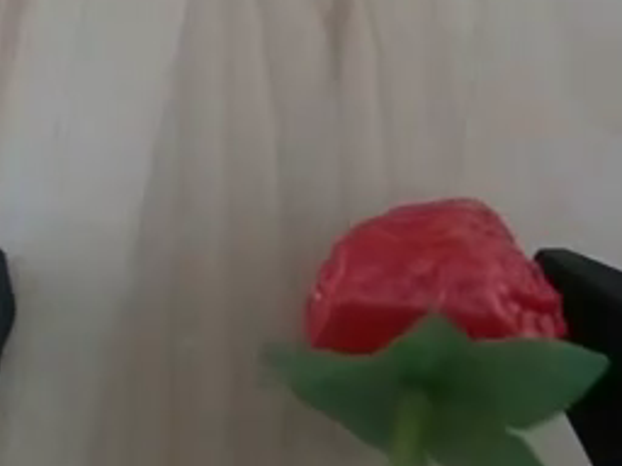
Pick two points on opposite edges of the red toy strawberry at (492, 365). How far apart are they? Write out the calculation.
Actual size ≈ 2.6 cm
Edge pixels: (383, 447), (560, 315)
Size in the image = √((560 − 383)² + (447 − 315)²) = 221 px
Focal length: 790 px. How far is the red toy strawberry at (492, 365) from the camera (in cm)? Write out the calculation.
Distance from the camera = focal length × actual size ÷ size in the image = 790 × 2.6 ÷ 221 = 9.3 cm
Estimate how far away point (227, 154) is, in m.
0.119
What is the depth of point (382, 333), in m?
0.095
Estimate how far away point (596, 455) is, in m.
0.091
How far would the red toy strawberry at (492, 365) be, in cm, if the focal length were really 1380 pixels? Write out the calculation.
Distance from the camera = focal length × actual size ÷ size in the image = 1380 × 2.6 ÷ 221 = 16.2 cm
